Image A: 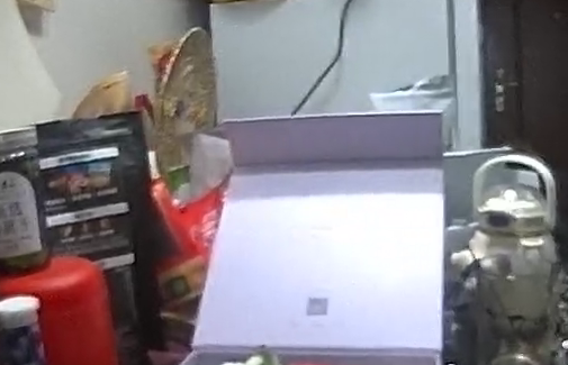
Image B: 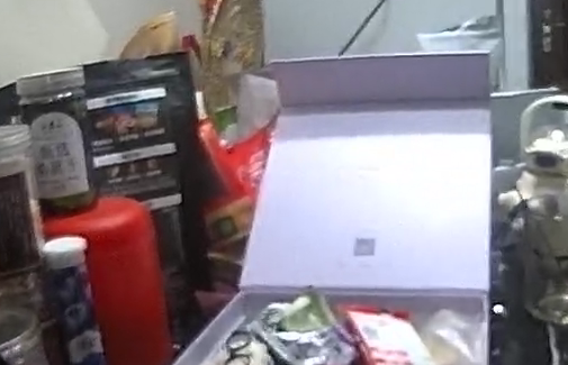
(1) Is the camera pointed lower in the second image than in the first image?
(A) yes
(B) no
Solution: A
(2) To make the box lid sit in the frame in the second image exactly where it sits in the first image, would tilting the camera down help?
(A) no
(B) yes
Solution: A
